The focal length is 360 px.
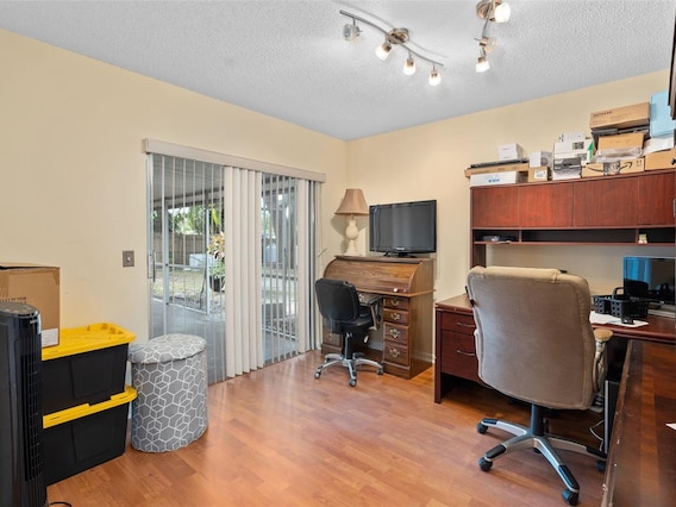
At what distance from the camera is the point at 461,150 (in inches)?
133

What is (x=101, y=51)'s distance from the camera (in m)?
2.36

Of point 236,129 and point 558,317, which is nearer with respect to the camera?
point 558,317

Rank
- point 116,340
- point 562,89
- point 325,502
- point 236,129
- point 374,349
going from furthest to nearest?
point 374,349 > point 236,129 > point 562,89 > point 116,340 > point 325,502

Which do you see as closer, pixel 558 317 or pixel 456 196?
pixel 558 317

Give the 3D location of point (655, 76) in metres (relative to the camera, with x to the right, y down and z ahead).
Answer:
(2.24, -1.25, 2.44)

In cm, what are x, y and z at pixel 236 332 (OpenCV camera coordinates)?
(-93, 73, 332)

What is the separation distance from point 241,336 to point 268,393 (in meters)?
0.65

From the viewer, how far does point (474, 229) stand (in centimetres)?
303

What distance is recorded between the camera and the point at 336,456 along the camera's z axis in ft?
6.92

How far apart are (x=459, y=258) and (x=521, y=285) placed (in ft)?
5.70

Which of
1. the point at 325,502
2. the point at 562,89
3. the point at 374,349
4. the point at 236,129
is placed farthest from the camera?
the point at 374,349

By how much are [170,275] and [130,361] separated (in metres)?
0.79

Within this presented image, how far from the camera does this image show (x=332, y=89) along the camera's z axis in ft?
9.35

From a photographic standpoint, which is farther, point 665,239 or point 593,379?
point 665,239

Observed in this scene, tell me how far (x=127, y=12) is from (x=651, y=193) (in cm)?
329

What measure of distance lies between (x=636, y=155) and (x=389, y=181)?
7.14ft

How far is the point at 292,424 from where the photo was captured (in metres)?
2.48

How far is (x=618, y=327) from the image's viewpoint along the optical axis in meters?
1.99

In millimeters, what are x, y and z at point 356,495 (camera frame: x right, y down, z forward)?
(95, 1214, 1784)

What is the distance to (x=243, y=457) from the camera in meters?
2.11

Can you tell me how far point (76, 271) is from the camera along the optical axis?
2415 mm

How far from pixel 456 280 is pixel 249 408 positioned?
2165 millimetres
